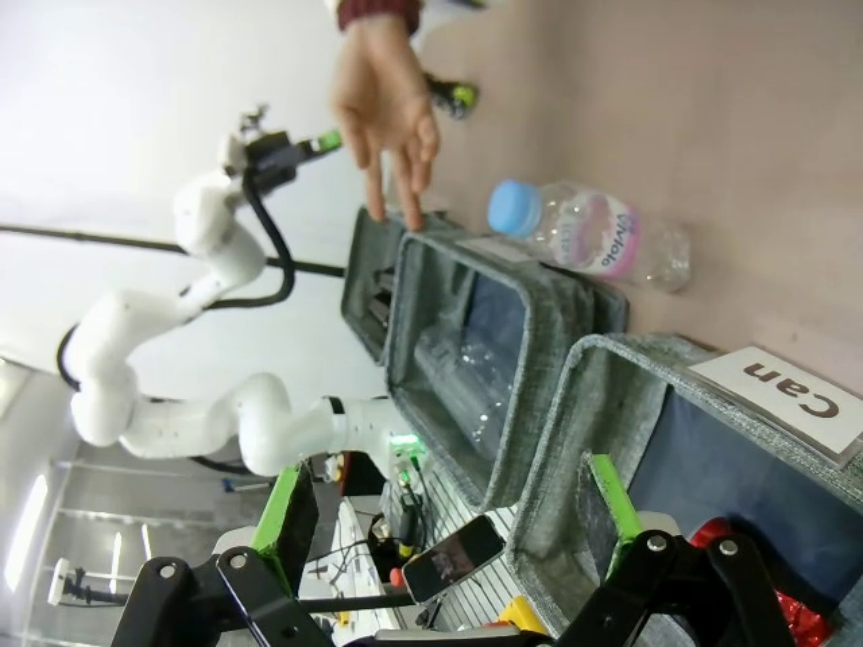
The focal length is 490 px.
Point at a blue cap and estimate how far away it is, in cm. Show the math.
Location: (517, 201)
Endpoints: (508, 235), (521, 182)
Size in pixels = √((521 − 508)² + (235 − 182)²) = 55 px
True size ≈ 3.2 cm
Distance from the camera = focal length × true size ÷ size in pixels = 490 × 3.2 ÷ 55 = 28.5 cm
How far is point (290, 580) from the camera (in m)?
0.10
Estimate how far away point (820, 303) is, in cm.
23.9
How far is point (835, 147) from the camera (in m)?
0.22
